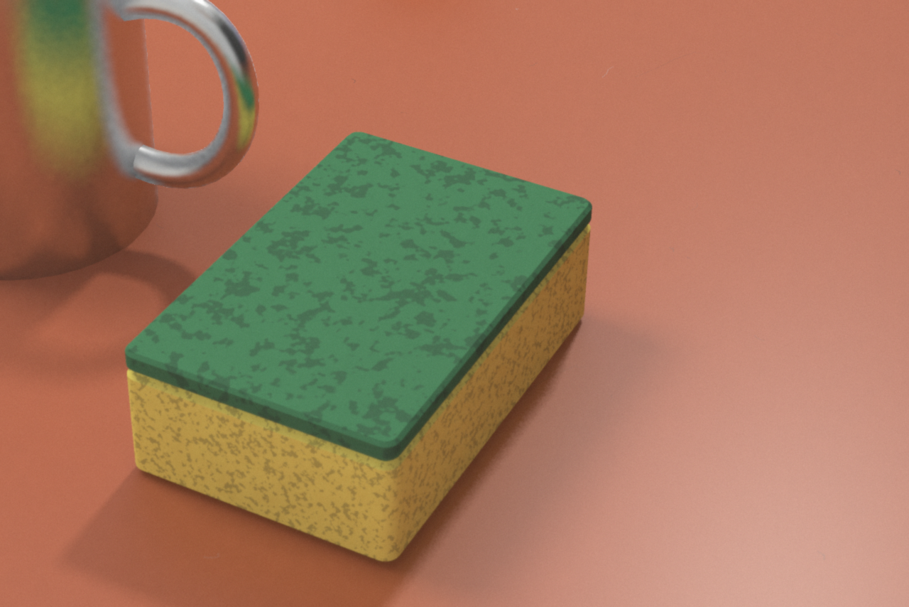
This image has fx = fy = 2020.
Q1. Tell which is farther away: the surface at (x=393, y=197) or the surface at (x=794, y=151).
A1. The surface at (x=794, y=151).

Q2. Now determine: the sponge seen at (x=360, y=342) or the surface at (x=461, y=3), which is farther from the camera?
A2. The surface at (x=461, y=3).

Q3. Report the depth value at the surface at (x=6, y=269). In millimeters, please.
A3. 566mm.

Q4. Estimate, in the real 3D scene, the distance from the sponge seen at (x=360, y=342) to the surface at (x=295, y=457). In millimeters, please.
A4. 33mm.

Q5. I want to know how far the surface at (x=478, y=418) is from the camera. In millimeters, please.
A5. 503mm.

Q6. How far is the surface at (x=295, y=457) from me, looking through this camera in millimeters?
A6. 473mm.

